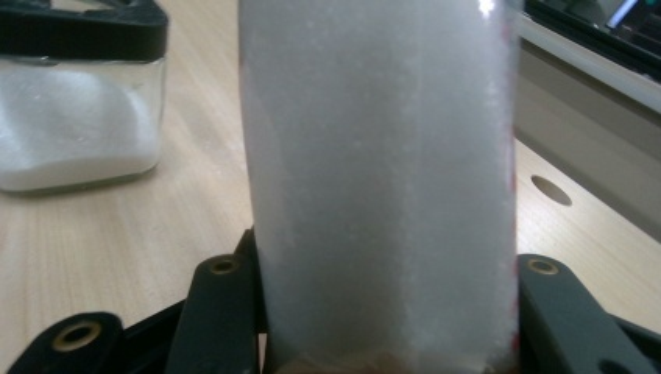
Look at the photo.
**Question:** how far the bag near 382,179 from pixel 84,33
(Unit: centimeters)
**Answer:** 12.8 cm

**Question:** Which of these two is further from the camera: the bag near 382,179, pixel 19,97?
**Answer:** Pixel 19,97

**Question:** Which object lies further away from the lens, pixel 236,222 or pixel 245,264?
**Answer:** Pixel 236,222

